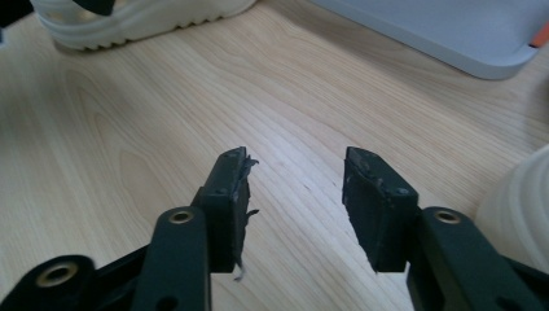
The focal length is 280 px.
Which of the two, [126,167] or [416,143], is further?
[126,167]

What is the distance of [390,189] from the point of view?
0.245ft

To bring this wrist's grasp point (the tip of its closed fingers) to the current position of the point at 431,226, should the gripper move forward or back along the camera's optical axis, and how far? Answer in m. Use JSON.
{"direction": "back", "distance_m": 0.046}

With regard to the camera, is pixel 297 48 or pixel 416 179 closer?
pixel 416 179

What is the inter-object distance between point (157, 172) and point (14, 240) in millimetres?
111

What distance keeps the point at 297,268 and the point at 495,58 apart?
0.628ft

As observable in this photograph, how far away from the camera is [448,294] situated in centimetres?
5.4

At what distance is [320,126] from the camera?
0.20 m

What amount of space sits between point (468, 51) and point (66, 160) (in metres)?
0.32

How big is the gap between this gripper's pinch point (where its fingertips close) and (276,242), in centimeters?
7.1

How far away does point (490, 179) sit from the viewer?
163 millimetres

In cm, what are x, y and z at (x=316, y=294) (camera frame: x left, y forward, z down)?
(-2.3, 14.9, 7.4)

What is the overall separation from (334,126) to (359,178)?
0.376ft

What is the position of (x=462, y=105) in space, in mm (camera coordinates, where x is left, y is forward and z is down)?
(-129, 190, -34)

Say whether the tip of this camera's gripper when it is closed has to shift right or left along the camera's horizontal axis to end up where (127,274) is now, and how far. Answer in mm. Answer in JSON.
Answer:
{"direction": "left", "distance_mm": 40}

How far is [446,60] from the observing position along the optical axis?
20.8 centimetres

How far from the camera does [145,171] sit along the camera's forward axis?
0.691 feet

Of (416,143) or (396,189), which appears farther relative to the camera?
(416,143)

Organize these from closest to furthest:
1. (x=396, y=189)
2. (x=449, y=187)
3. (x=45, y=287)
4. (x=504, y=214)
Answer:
(x=45, y=287) < (x=396, y=189) < (x=504, y=214) < (x=449, y=187)

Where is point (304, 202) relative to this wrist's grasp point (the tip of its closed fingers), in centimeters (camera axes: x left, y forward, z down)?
(-1.1, 6.3, 2.3)

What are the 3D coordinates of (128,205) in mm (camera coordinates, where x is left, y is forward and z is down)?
(102, 198, 35)

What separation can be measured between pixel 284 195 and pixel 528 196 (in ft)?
0.39

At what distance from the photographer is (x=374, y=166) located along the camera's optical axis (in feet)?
0.29

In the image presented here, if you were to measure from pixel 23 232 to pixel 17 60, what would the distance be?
0.24m

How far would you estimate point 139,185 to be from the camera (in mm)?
205

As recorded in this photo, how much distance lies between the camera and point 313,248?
16.1 centimetres

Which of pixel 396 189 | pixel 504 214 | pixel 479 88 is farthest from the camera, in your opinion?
pixel 479 88
